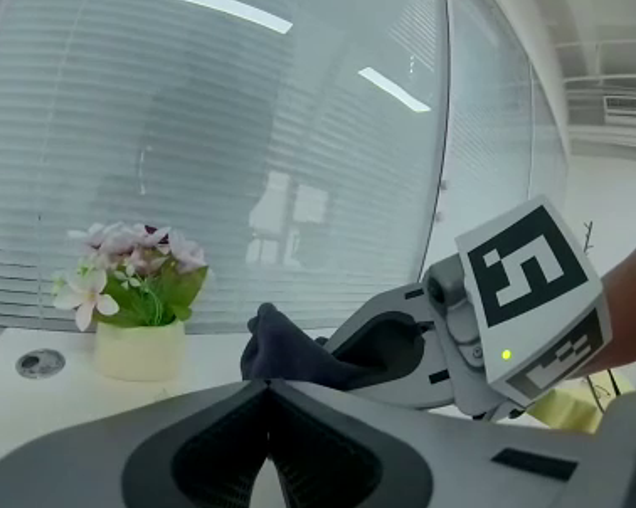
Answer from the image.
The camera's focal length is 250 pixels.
Say the depth of the cloth near (281,345). Measure in metres.
Answer: 0.164 metres or so.
i need the depth for the point at (150,332)
Measure in metres.
Answer: Maybe 0.253 metres.
Measure the straight-line distance from the cloth near (281,345) to the point at (333,192). Measure in metres.
Answer: Somewhere around 0.423 metres.
the depth at the point at (66,180)? Measure in metres.
Answer: I'd estimate 0.257 metres.
Give an estimate of the distance between the point at (468,328) and the point at (187,101). Measure in metres.
Answer: Looks like 0.457 metres.
At what distance from the camera does the point at (199,32) appear? Measure in metres.
Answer: I'd say 0.315 metres.
Given the point at (468,328) and the point at (187,101), return the one closer to the camera.
Answer: Pretty sure it's the point at (468,328).
Does the gap between the lens and the point at (333,192) exceed 1 metre? True or false?
Answer: False
